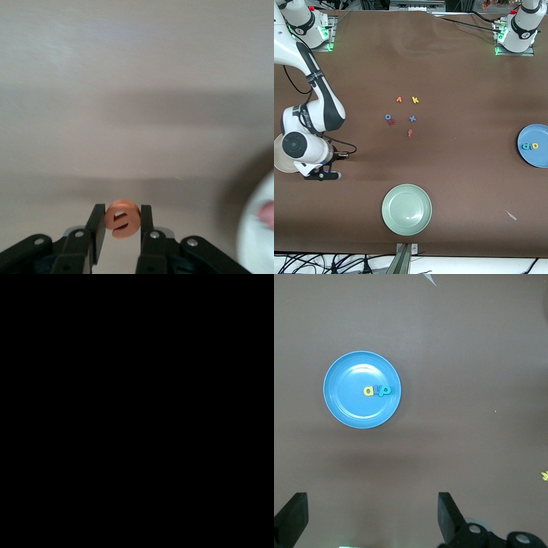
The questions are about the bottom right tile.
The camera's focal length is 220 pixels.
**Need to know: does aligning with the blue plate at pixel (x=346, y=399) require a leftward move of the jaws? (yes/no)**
yes

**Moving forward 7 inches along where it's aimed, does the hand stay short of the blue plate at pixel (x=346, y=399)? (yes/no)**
yes

